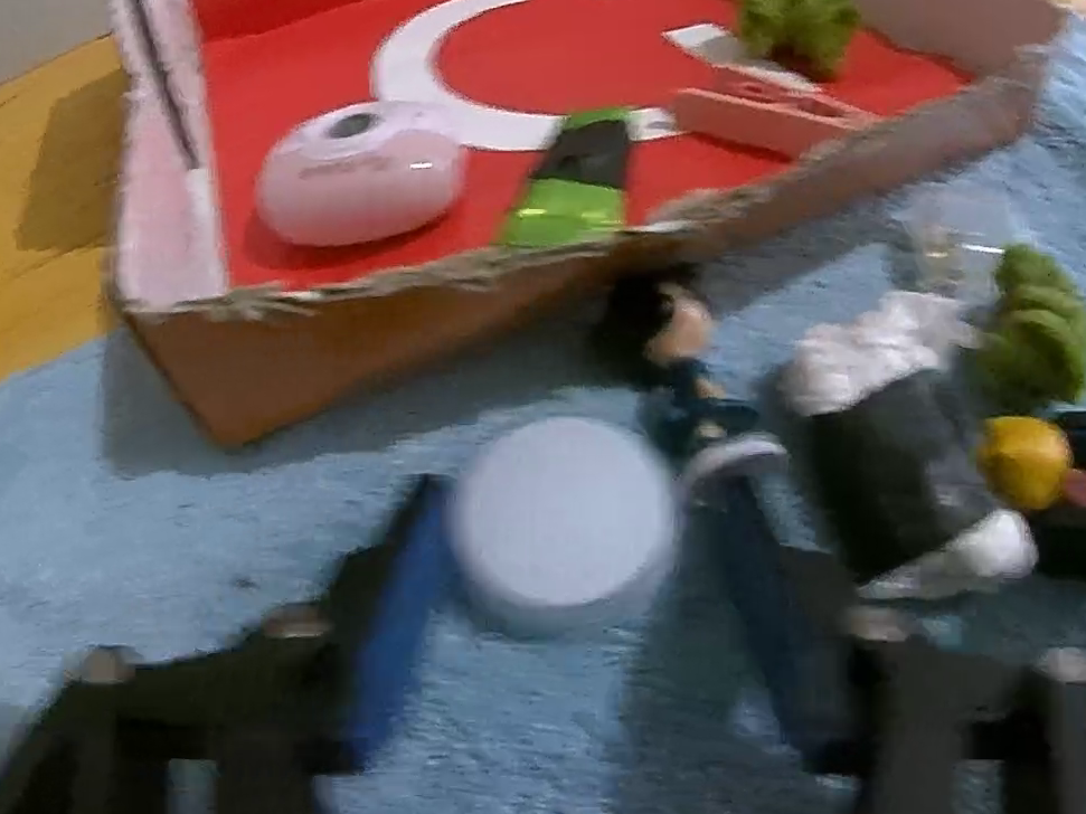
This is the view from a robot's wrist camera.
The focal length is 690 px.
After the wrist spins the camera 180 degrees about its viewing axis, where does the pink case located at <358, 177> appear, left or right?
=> right
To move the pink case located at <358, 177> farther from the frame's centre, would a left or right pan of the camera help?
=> right
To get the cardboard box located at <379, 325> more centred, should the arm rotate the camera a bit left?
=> yes
